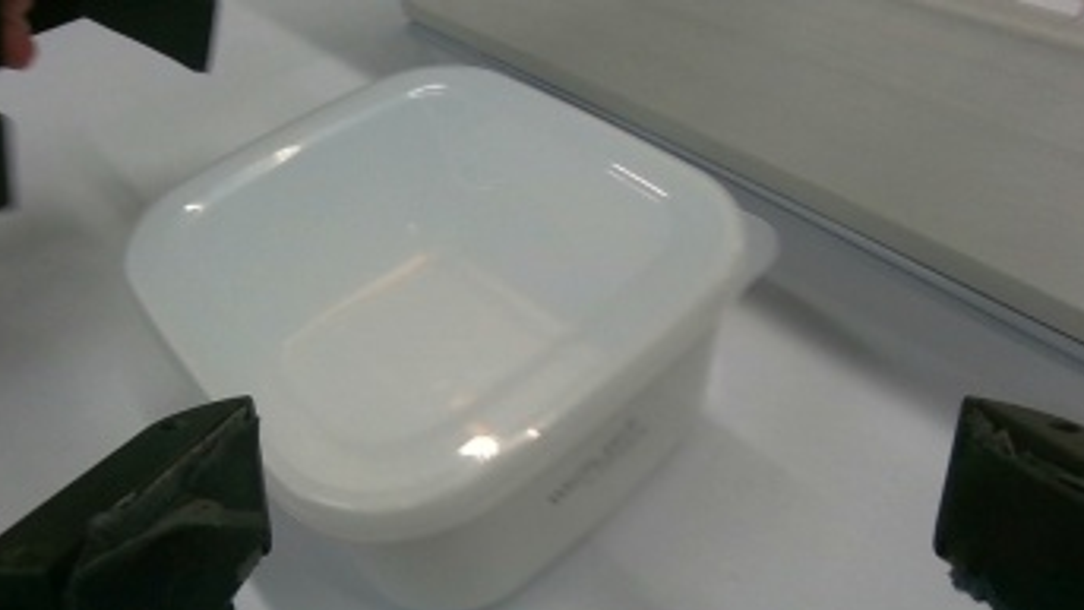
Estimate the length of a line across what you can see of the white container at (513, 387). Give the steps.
Real size ≈ 13.0 cm
Edges: (333, 104), (612, 506)
Apparent size = √((612 - 333)² + (506 - 104)²) = 489 px
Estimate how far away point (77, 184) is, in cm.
29.5
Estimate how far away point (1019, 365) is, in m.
0.191
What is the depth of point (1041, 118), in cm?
23.3
